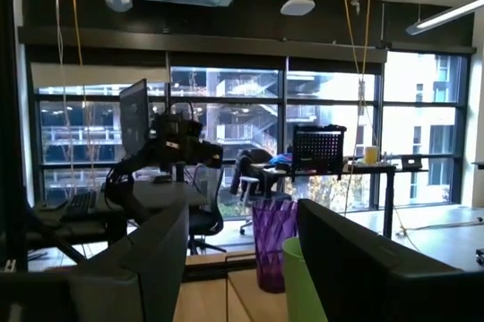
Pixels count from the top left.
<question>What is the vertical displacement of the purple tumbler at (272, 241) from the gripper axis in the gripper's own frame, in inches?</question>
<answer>down by 10.4</answer>
